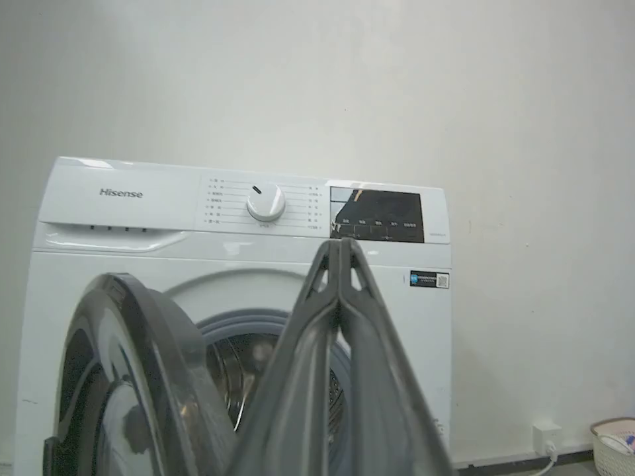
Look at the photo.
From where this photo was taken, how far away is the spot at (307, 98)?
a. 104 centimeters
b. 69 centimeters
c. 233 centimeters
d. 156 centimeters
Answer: a. 104 centimeters
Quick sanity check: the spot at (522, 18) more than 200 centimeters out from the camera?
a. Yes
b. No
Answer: b. No
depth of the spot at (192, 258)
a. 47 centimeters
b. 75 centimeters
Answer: a. 47 centimeters
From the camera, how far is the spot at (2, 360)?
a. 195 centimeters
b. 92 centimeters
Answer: b. 92 centimeters
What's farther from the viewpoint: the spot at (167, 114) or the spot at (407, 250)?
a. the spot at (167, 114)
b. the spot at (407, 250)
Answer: a. the spot at (167, 114)
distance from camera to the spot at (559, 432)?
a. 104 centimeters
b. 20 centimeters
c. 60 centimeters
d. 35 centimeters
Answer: a. 104 centimeters
